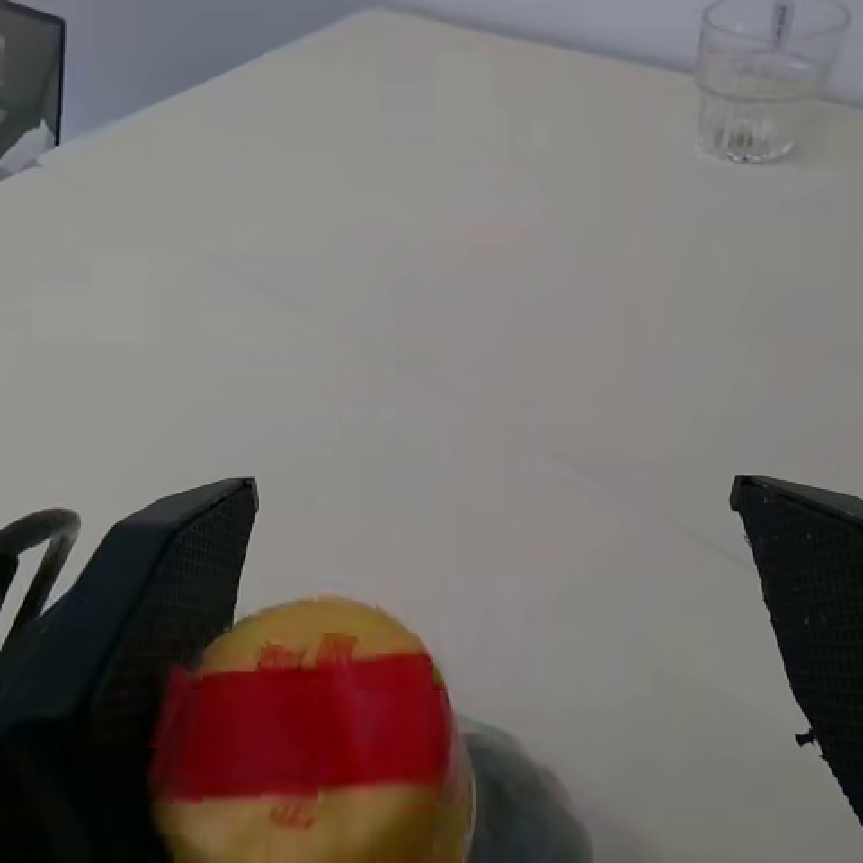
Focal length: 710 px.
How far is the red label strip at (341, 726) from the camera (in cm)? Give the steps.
Actual size: about 2.8 cm
Edge pixels: (154, 739), (450, 719)
Size in the image = sqrt((450 - 154)^2 + (739 - 719)^2) = 297 px
Depth = focal length * actual size / size in the image = 710 * 2.8 / 297 = 6.7 cm
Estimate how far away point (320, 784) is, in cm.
6.4
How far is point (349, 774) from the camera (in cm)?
6.5
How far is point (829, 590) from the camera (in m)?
0.08
